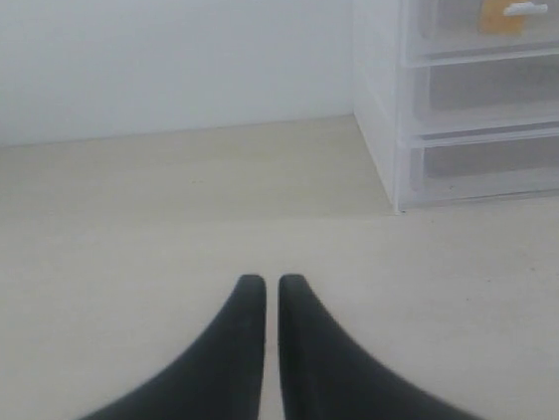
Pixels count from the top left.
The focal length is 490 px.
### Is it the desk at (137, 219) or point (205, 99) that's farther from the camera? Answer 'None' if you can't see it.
Point (205, 99)

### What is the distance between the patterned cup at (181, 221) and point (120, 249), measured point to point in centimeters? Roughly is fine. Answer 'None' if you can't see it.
None

